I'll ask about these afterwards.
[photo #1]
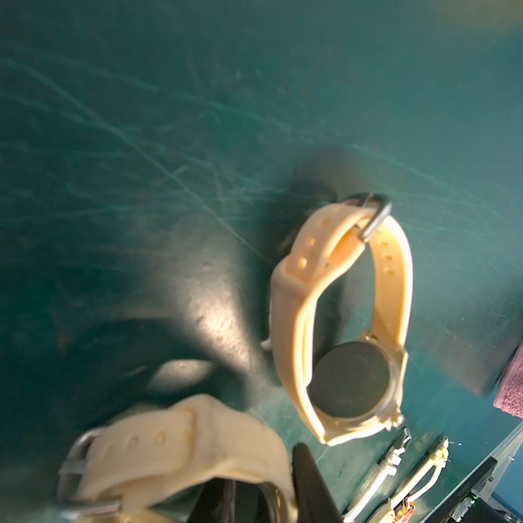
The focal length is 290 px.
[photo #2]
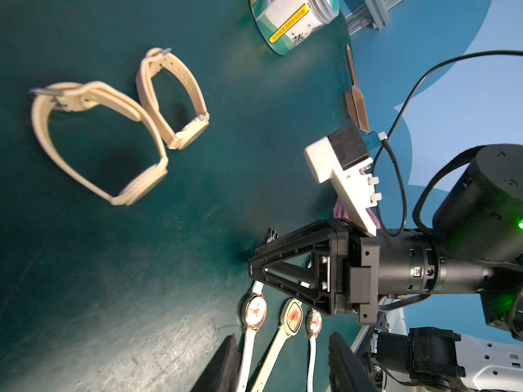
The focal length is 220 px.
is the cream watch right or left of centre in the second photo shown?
left

